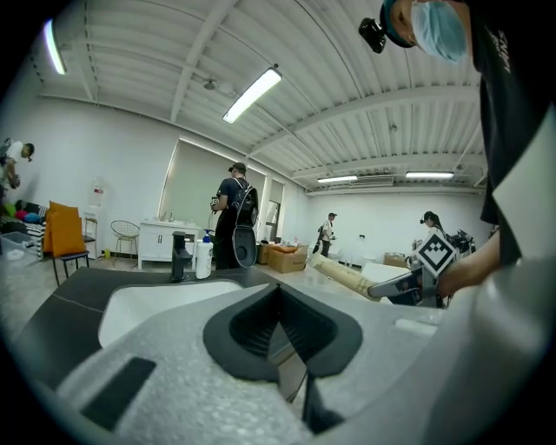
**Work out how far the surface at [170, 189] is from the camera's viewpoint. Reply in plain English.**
The depth of the surface at [170, 189] is 224.1 centimetres.

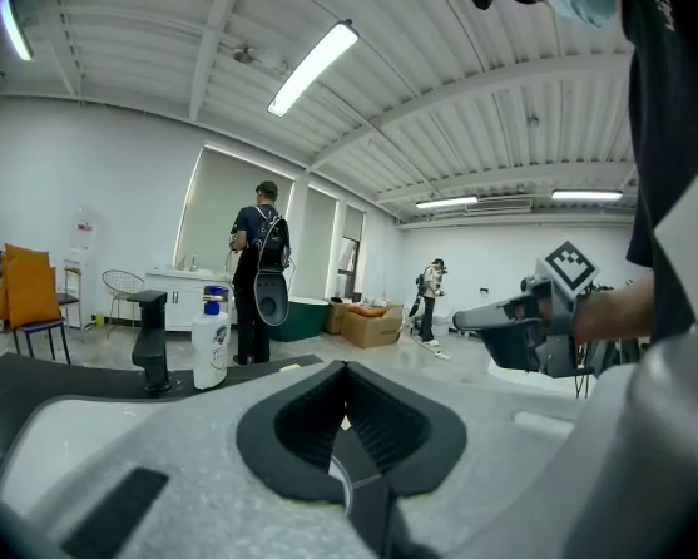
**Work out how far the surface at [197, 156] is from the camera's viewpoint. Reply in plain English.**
The depth of the surface at [197, 156] is 190.9 centimetres.

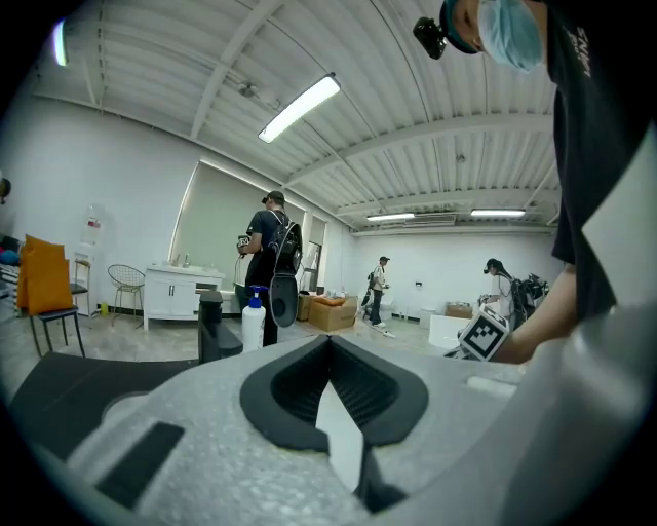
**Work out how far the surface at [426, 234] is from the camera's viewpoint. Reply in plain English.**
The depth of the surface at [426, 234] is 404.6 centimetres.

